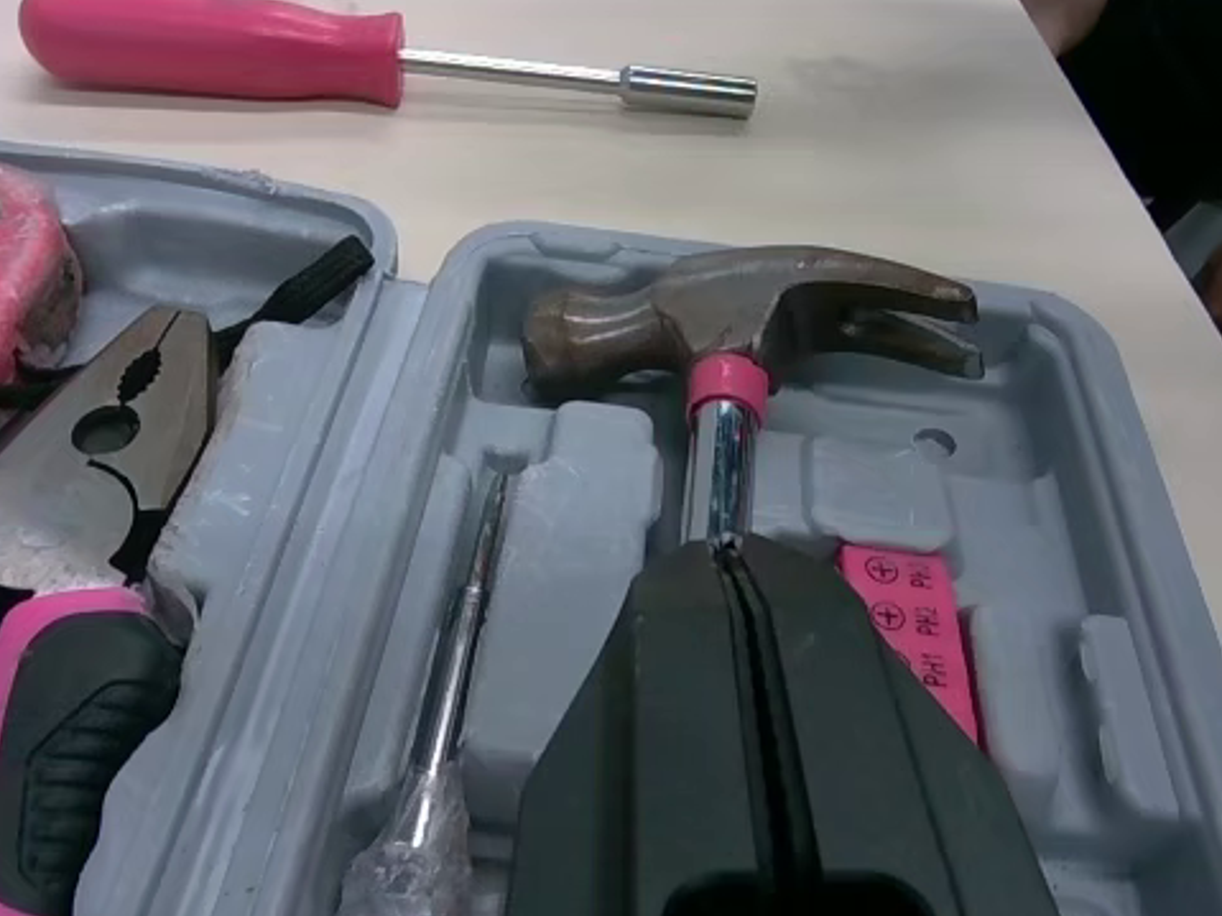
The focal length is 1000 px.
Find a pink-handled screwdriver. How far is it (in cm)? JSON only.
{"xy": [108, 36], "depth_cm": 22.0}
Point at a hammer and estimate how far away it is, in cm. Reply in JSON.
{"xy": [733, 317], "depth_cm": 15.6}
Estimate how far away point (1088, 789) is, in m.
0.125
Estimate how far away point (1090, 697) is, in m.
0.129
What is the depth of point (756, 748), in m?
0.066
